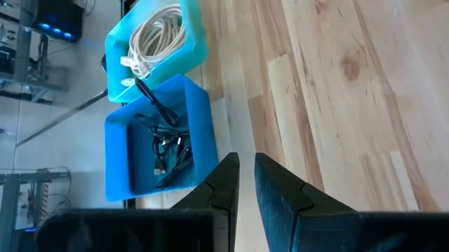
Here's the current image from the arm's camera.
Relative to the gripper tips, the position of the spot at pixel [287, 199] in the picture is lower.
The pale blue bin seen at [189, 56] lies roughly 34.7 centimeters from the fingertips.
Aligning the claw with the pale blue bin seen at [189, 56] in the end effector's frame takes 7.8 centimeters left and 3.7 centimeters up.
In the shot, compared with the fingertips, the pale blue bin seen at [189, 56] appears higher.
